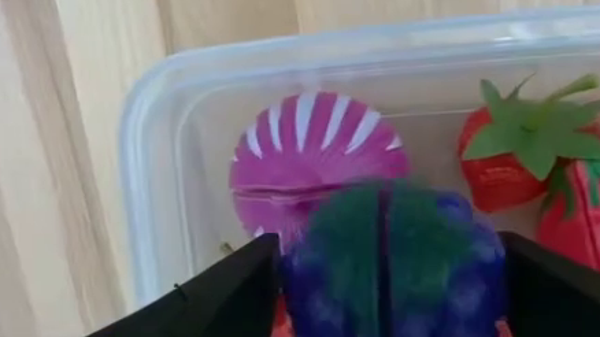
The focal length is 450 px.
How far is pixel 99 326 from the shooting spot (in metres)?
0.197

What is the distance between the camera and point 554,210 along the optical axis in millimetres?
112

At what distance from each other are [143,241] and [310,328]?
0.387 feet

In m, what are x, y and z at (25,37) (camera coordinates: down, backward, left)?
(-0.052, -0.187, 0.109)

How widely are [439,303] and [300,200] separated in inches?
1.89

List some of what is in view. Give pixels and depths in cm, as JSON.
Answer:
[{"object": "tupperware", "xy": [163, 132], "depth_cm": 17.6}, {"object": "green leafy cap", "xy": [515, 151], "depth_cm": 11.5}, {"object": "dark purple fruit", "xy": [392, 295], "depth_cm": 8.2}]

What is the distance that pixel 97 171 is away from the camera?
18.7 centimetres

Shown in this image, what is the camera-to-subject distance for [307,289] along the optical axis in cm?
8.8

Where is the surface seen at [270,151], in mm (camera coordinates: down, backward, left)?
(-5, -121, 8)

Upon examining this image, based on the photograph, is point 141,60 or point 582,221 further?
point 141,60

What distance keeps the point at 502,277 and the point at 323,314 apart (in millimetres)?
37

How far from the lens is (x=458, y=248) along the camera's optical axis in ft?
0.272

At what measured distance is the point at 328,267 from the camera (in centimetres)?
8.6

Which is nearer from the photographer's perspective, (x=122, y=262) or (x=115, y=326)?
(x=115, y=326)

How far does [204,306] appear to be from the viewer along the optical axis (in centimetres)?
7.0

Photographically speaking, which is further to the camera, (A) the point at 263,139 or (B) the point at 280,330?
(A) the point at 263,139

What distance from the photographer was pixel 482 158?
118 mm
